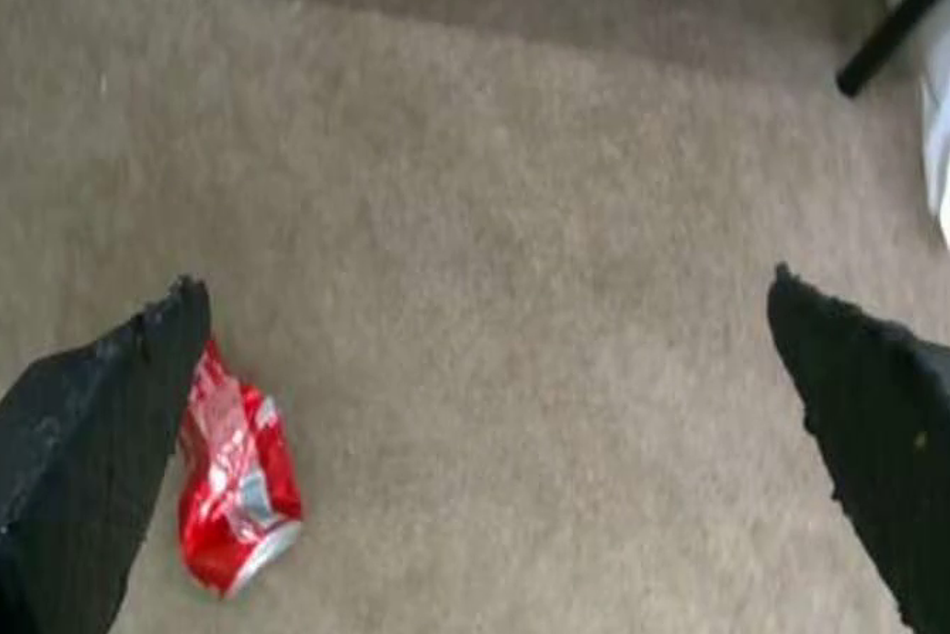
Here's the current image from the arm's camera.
- What gripper opening do I need for the can?
[A] 64 mm [B] 37 mm [C] 109 mm [D] 22 mm
- [A]
